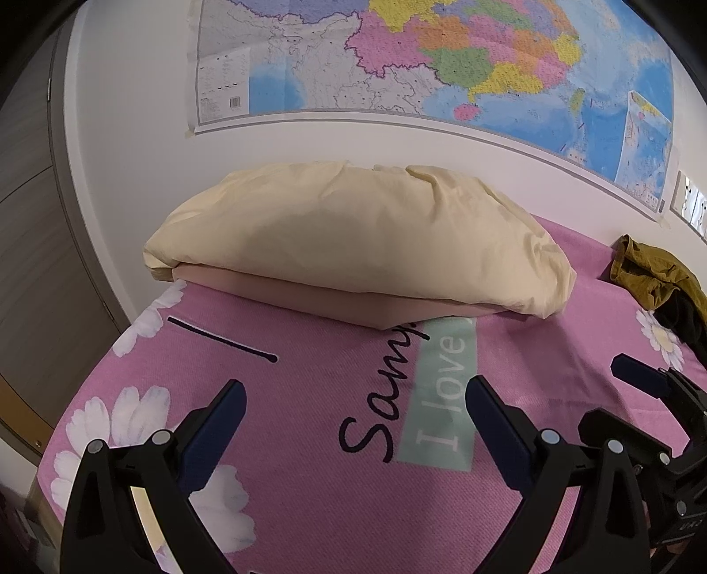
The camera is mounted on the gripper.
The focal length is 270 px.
Looking through the camera, the point at (288, 447) is about 5.5 inches away.
The distance from the camera to the point at (527, 152) comes out to 11.2 inches.
distance from the point at (543, 288) to the point at (462, 330) is roughly 3.2 inches
Measured from the camera, the closer of the point at (140, 222) and the point at (382, 280) is the point at (382, 280).
Looking through the camera, the point at (462, 330) is about 8.4 inches away.
Along the camera's viewing axis, the point at (543, 288) is 7.4 inches out.
